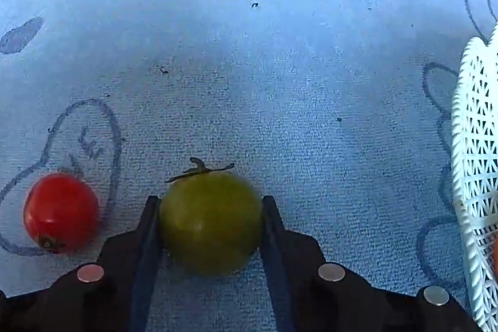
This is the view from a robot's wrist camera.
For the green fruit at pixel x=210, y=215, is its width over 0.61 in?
Yes
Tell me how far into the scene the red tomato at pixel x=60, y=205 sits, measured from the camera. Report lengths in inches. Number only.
4.4
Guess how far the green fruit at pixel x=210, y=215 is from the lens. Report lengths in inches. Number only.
3.9
